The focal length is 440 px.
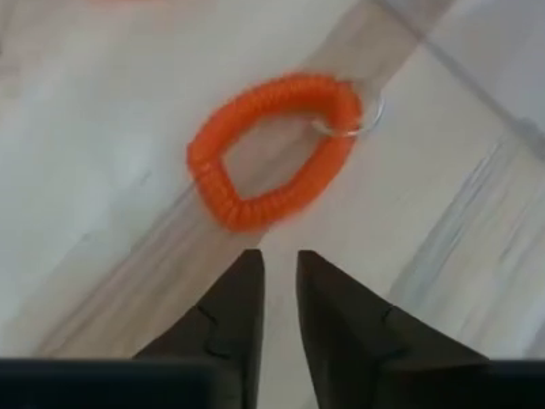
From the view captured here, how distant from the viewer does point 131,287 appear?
133 millimetres

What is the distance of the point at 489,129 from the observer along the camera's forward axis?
0.539 ft

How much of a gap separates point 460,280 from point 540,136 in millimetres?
63

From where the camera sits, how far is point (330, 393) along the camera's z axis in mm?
81

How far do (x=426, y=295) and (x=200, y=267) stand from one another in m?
0.077

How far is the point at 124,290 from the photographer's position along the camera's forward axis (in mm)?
133

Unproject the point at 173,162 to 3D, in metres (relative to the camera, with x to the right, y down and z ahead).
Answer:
(-0.032, -0.014, 0.139)

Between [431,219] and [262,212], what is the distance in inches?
2.36

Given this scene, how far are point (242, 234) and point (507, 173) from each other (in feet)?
0.326

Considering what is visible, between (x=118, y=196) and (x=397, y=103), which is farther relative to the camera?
(x=397, y=103)

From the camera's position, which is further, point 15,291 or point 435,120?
point 435,120

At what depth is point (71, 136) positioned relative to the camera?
5.25 inches

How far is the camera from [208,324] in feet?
0.221

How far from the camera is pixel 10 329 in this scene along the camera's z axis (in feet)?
0.411

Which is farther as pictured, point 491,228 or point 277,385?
point 491,228

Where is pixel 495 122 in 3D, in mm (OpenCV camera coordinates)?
(81, -30, 165)

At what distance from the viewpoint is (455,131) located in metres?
0.161

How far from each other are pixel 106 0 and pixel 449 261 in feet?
0.476

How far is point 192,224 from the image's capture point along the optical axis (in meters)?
0.139

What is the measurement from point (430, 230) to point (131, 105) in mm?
109

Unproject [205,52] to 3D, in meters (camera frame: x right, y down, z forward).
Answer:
(-0.022, -0.051, 0.145)
